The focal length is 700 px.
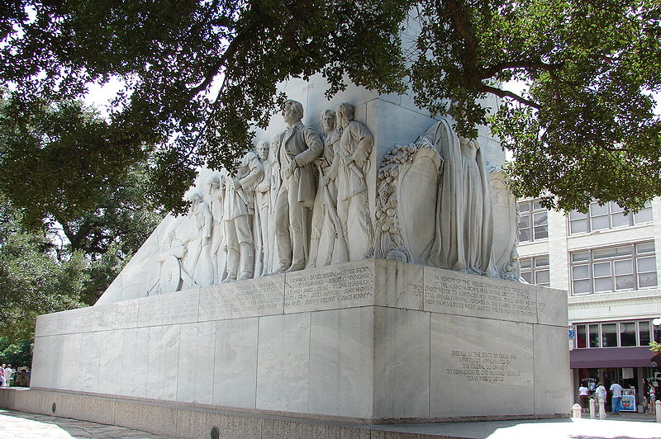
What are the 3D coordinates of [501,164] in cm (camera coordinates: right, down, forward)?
(321, -103, 1325)

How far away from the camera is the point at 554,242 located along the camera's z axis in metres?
35.2

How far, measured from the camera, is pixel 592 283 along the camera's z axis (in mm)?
33625

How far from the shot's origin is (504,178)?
12.8 metres

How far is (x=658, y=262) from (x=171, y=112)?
88.1 ft

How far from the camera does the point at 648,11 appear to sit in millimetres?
9953

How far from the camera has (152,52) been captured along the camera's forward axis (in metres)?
9.77

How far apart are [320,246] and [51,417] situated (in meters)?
8.50

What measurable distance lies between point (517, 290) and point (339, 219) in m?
3.20

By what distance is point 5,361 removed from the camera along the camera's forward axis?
5575cm

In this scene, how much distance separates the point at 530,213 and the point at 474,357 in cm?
2695

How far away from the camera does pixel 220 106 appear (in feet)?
36.0

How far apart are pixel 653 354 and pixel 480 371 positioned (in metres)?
22.0

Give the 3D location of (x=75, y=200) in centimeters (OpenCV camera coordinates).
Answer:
(-359, -27, 991)

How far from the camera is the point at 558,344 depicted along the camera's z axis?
1226 cm

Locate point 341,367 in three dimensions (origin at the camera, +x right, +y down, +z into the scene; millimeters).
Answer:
(158, 2096, 9953)

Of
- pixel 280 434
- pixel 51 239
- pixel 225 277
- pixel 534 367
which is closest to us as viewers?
pixel 280 434

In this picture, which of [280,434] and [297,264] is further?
[297,264]

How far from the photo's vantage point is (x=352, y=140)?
37.9 ft

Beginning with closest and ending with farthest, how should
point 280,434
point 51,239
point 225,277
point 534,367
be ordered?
point 280,434, point 534,367, point 225,277, point 51,239

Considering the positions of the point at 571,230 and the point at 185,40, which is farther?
the point at 571,230

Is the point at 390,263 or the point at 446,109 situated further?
the point at 446,109

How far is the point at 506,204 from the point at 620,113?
110 inches
